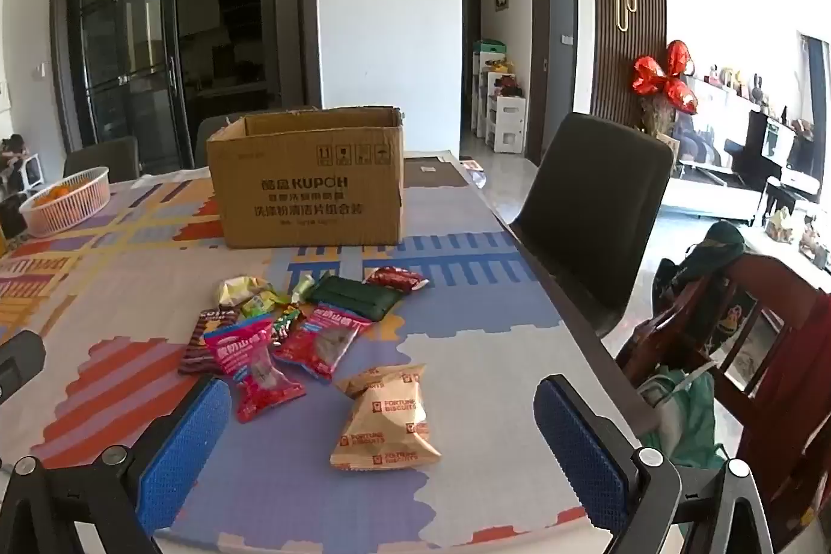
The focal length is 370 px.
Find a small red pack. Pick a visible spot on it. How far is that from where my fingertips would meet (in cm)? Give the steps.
Where the fingertips would meet: at (385, 368), depth: about 12.9 cm
Small red pack: at (397, 278), depth: about 37.1 cm
Ahead = object depth - fingertip depth = 37.1 - 12.9 = 24.2 cm
Right of the fingertips: about 1.4 cm
Down from the fingertips: about -2.5 cm
Straight-line distance = sqrt(ahead^2 + right^2 + down^2) = sqrt(24.2^2 + 1.4^2 + (-2.5)^2) = 24.4 cm
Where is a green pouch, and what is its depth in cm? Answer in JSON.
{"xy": [356, 298], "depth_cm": 35.7}
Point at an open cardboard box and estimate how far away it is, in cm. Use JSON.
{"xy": [311, 189], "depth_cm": 41.8}
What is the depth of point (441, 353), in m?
0.30
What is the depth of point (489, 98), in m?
3.53
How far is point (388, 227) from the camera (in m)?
0.45
